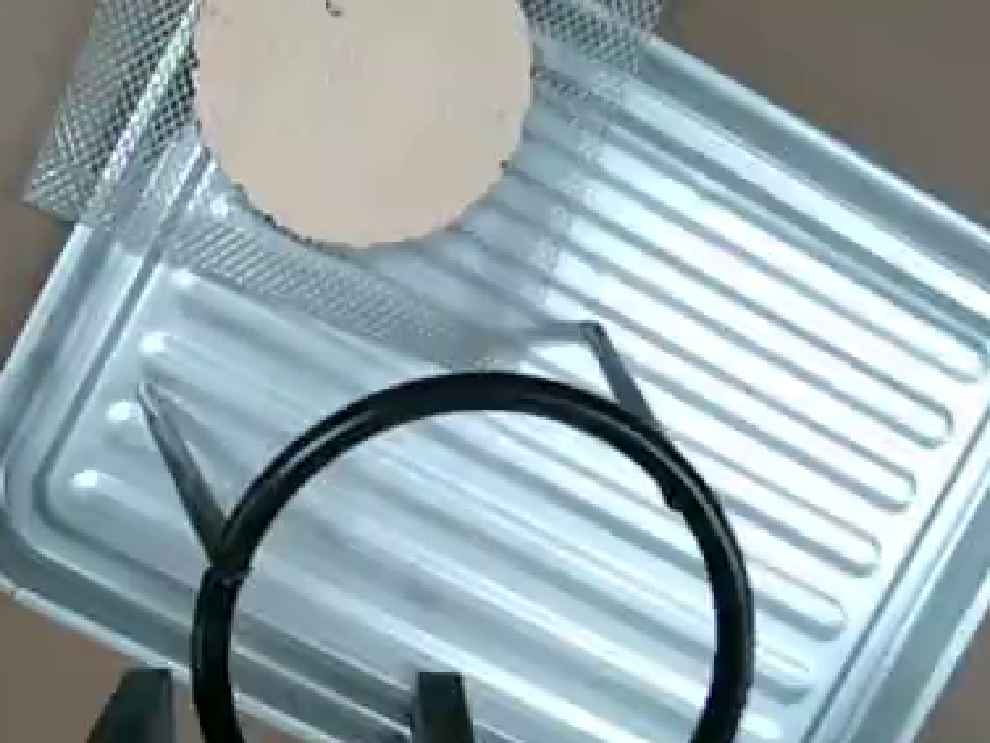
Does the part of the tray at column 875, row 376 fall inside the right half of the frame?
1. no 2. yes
2
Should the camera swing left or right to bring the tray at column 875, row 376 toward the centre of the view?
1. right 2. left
1
